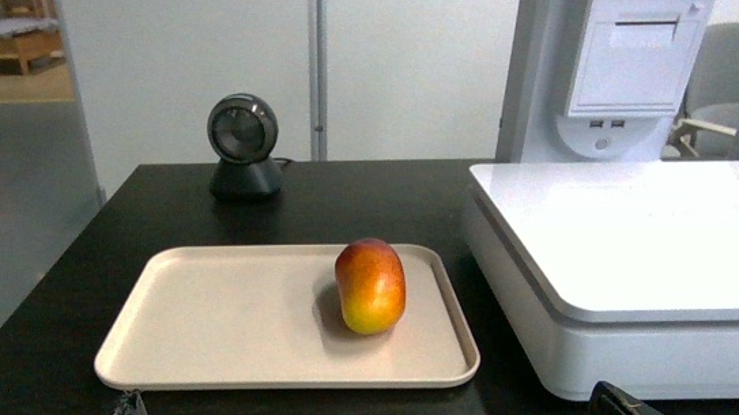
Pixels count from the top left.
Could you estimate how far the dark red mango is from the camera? 0.444 m
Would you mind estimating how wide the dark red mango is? 0.058 m
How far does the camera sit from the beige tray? 0.482 m
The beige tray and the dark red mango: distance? 0.128 m
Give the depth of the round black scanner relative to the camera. 0.712 m
